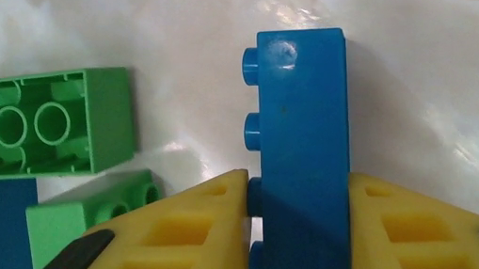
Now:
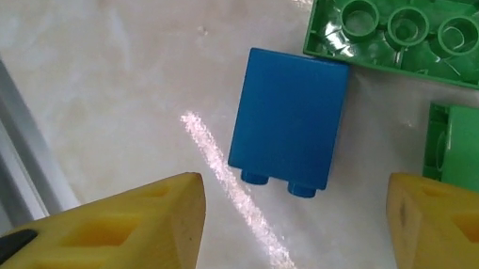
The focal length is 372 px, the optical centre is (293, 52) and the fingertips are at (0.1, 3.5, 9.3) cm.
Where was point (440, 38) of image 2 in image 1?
[38, 131]
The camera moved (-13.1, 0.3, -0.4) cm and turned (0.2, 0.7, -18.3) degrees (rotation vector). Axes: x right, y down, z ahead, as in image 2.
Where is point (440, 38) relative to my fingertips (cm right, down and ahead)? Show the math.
In image 1: (38, 131)
Lens distortion: small
With the camera's turn undone = (38, 131) rotated by (-0.2, -0.7, 18.3) degrees = (19, 47)
Shift in x = 19 − 440 = -421 px
Pixels from centre = 19 − 293 = -274 px
Depth = (focal length × move right − pixels from centre × move ahead) ÷ shift = (372 × (-13.1) − (-274) × (-0.4)) ÷ (-421) = (-4873.2 − 109.6) ÷ (-421) = -4982.8 ÷ (-421) = 11.8 cm
Right of the camera = (x − centre x) × depth ÷ focal length = (440 − 293) × 11.8 ÷ 372 = 4.7 cm
Down from the camera = (y − centre y) × depth ÷ focal length = (38 − 52) × 11.8 ÷ 372 = -0.4 cm
Offset = (right, down, depth) − fingertips = (4.7, -0.4, 11.8) − (0.1, 3.5, 9.3) = (4.6, -3.9, 2.5) cm
Would the fingertips close on that exact spot? no
